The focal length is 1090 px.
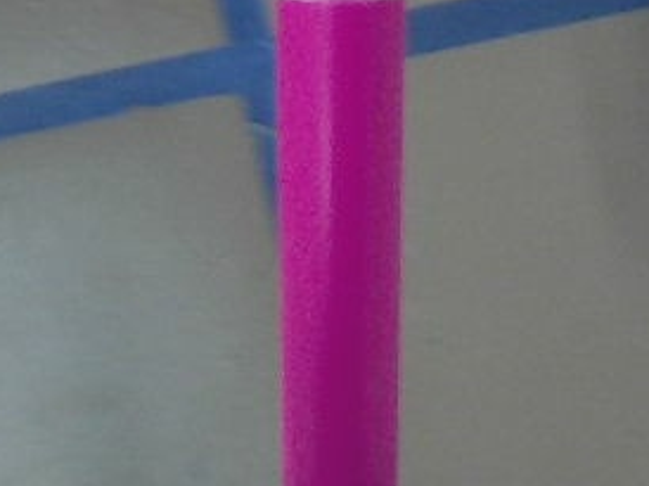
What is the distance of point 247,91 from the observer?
0.784 ft

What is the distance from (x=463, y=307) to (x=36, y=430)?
107 millimetres

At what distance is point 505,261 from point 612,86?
0.146ft

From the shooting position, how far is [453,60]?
233mm

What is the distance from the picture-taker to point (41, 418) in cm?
26.6

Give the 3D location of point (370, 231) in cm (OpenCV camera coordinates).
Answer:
(0.5, -0.1, 12.7)

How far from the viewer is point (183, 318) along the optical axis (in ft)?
0.838

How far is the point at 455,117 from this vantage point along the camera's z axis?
0.778 feet

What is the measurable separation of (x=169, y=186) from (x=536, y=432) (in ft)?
0.332

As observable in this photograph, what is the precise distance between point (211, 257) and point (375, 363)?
0.397ft

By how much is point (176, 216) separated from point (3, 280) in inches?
1.78

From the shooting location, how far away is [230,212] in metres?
0.247

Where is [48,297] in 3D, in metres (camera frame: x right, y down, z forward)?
(-0.065, 0.013, 0.256)

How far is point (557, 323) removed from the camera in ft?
0.817

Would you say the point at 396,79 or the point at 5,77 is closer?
the point at 396,79

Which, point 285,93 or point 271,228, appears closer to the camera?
point 285,93

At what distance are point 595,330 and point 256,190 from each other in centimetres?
8.2

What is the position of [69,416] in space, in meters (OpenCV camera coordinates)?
(-0.062, 0.042, 0.265)

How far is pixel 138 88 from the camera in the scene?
24.0cm

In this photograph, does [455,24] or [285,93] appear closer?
[285,93]

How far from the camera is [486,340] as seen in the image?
25.1 centimetres
